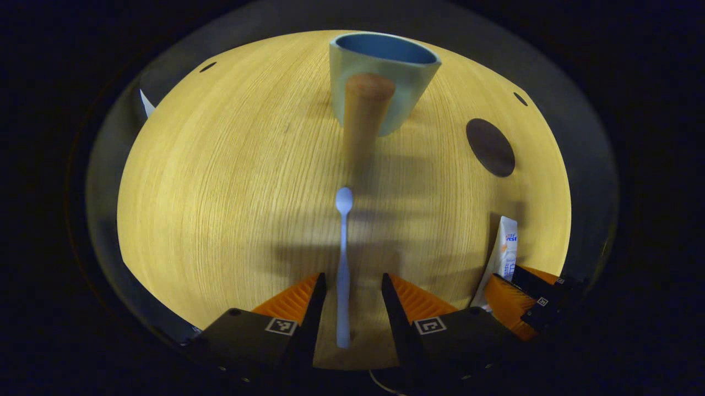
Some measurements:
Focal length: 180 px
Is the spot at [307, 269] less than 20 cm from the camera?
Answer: yes
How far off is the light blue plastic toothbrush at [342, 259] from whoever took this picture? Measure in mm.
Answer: roughly 139 mm
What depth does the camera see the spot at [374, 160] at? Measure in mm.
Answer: roughly 159 mm
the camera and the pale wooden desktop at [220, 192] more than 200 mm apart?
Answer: no
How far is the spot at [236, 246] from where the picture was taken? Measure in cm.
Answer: roughly 13.6 cm
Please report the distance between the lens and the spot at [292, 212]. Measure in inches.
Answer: roughly 5.8 in
